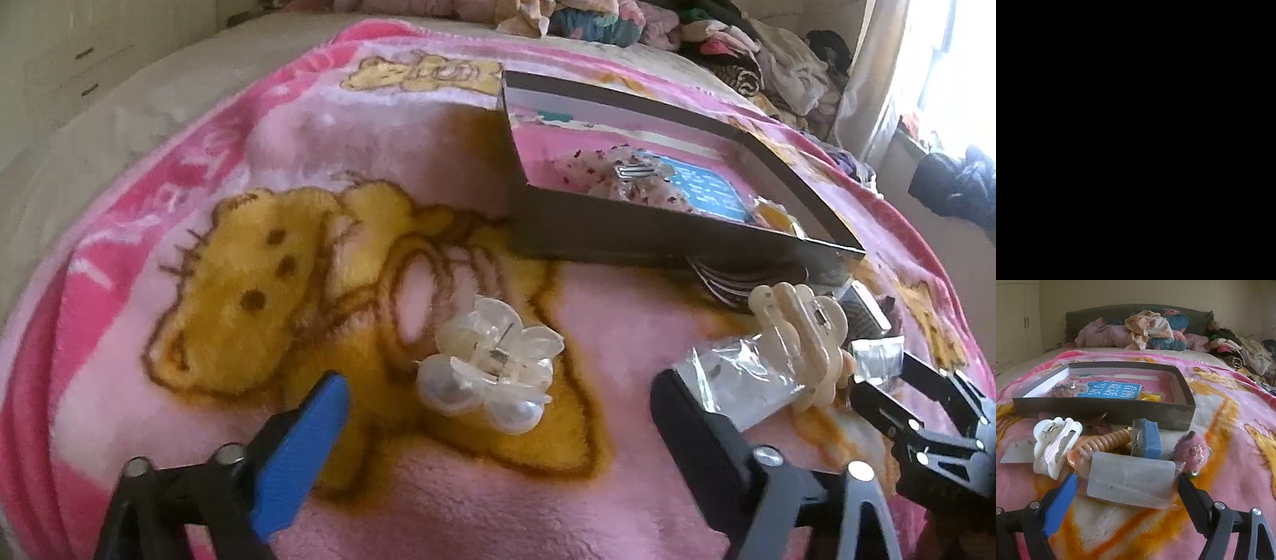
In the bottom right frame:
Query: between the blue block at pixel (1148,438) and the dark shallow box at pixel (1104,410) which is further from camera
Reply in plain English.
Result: The farther one is the dark shallow box.
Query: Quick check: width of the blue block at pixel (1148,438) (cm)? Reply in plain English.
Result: Probably around 2.6 cm.
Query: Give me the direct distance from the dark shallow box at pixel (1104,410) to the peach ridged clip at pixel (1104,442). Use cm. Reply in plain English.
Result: Around 5.6 cm, point to point.
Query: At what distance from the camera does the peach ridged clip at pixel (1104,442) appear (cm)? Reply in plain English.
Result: Estimated at 14.4 cm.
